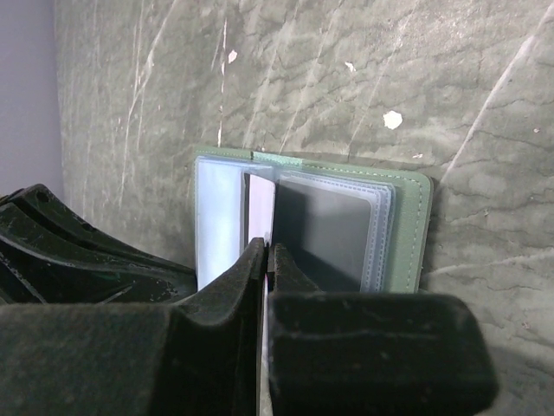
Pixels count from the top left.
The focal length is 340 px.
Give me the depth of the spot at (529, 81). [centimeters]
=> About 9.4 cm.
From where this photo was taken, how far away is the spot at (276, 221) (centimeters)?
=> About 16.4 cm.
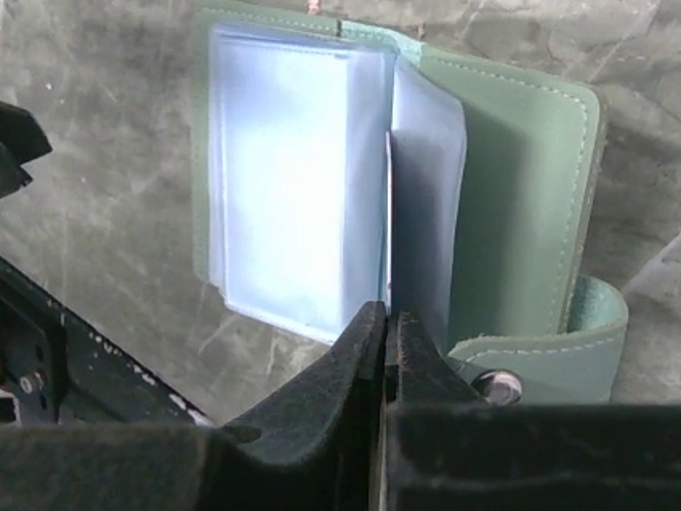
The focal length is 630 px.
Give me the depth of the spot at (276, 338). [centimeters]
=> About 25.2 cm.
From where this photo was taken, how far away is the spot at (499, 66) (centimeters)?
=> About 14.9 cm.
